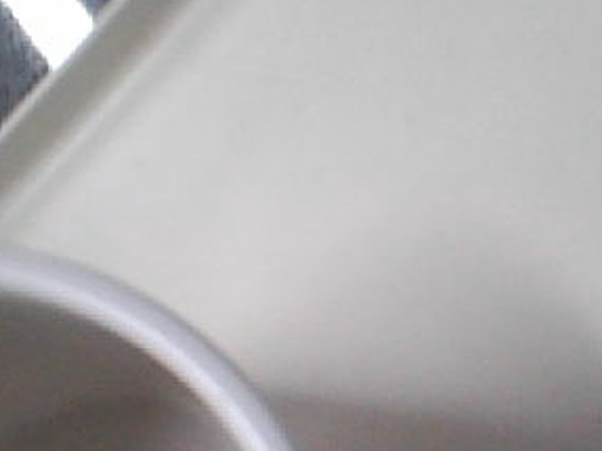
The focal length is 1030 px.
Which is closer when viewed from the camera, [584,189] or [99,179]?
[584,189]

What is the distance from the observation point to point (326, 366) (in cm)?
20.3

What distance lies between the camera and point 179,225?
0.756 feet

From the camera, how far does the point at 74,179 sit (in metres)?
0.250

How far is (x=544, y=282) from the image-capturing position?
0.187 meters

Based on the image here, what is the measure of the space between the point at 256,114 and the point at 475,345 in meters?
0.074

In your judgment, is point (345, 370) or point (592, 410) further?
point (345, 370)

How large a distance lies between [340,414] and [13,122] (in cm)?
11.0

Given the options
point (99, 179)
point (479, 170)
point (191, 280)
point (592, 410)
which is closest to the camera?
point (592, 410)

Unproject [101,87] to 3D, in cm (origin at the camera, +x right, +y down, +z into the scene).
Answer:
(-4.7, -3.3, 24.9)

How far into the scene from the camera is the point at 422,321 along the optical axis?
0.196 metres

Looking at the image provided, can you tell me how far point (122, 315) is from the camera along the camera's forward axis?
11.0 cm

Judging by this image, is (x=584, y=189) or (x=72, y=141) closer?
(x=584, y=189)

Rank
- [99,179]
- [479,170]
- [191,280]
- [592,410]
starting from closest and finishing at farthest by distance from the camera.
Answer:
1. [592,410]
2. [479,170]
3. [191,280]
4. [99,179]

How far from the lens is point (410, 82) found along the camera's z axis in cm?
21.2

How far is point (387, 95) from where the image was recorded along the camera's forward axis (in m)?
0.214

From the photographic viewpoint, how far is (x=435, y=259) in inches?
7.80

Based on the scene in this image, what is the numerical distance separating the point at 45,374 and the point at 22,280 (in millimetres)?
45

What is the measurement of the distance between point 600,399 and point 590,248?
1.07 inches

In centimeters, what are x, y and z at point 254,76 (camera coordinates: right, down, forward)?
(-1.0, -3.3, 23.2)

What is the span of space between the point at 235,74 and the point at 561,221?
0.084 m

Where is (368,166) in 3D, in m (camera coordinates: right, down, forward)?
(0.014, -0.012, 0.211)
